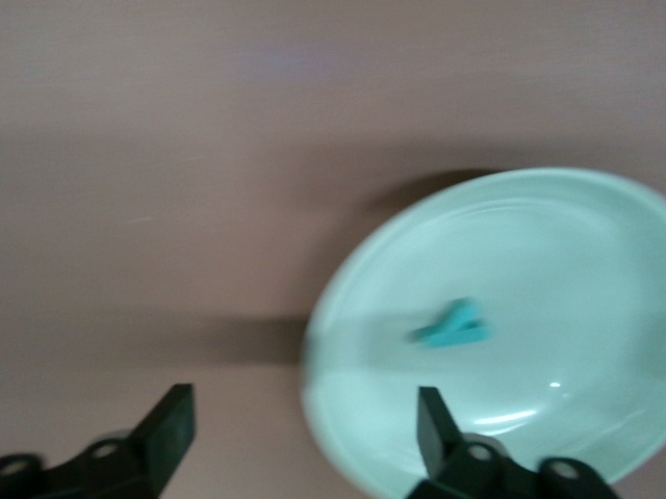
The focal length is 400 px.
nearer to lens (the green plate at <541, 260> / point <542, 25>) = Point <542, 25>
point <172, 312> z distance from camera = 206 mm
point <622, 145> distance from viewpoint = 186 mm
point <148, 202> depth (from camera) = 187 mm
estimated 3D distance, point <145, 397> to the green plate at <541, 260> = 224 mm
